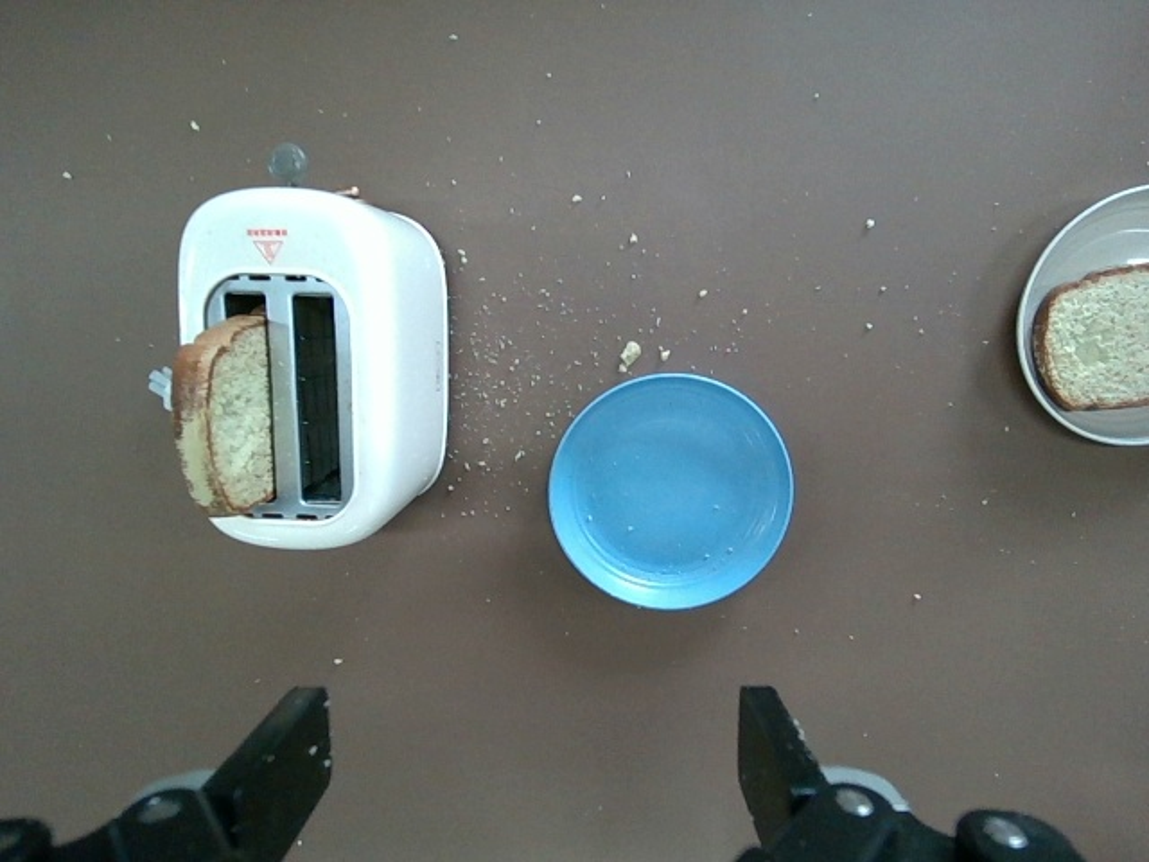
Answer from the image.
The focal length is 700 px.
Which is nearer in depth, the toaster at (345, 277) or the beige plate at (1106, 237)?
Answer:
toaster
